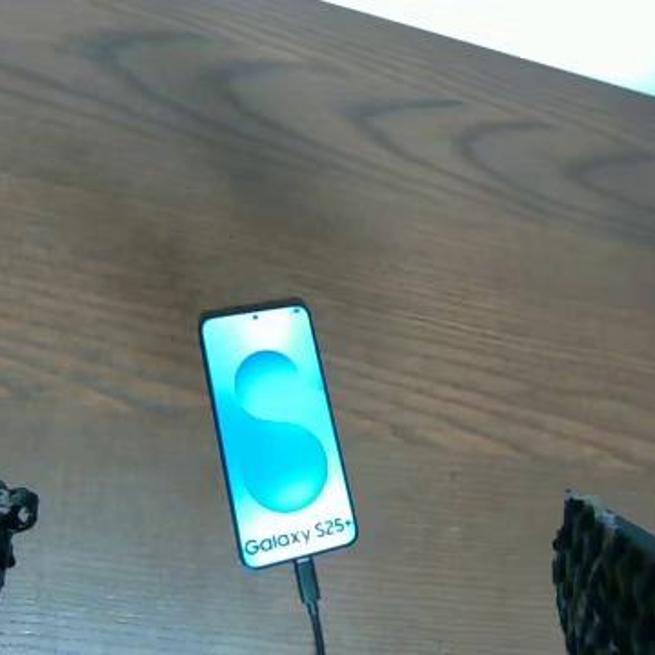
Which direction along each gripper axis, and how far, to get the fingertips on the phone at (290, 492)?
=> 0.1 centimetres to the left, 18.1 centimetres down, 21.4 centimetres forward
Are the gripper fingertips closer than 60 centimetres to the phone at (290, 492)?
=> Yep
